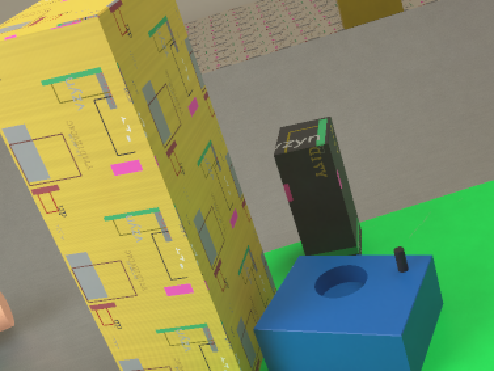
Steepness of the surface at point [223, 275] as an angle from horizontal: 90 degrees
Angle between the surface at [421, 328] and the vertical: 0 degrees
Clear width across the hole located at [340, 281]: 3 cm
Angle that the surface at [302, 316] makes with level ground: 0 degrees
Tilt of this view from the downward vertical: 65 degrees
